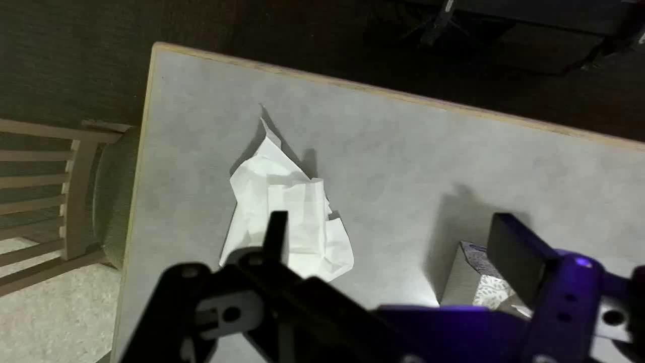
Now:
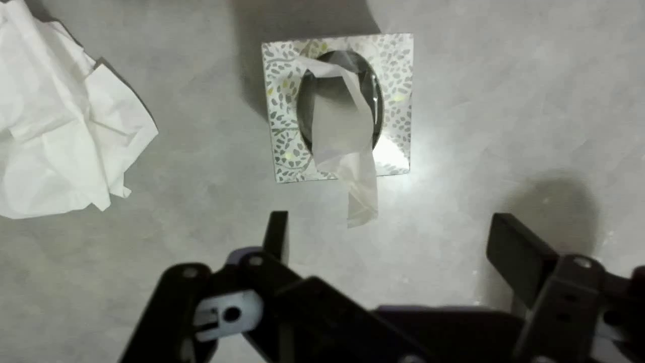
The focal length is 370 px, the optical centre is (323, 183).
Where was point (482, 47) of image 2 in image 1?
hidden
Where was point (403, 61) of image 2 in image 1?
hidden
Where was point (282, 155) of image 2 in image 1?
hidden
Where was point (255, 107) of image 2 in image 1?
[426, 275]
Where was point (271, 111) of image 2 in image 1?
hidden
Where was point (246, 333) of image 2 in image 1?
on the gripper
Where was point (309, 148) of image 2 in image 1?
hidden
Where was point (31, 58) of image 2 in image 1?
[312, 212]
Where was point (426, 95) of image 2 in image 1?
hidden
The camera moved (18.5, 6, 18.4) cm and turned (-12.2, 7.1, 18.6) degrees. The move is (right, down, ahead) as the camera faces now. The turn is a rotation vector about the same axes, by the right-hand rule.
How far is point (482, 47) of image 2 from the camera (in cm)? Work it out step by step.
Match in image 1: hidden, so can't triangulate
Estimated depth ≈ 40.1 cm
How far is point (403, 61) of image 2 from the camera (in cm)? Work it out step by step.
Match in image 1: hidden, so can't triangulate
Estimated depth ≈ 28.0 cm
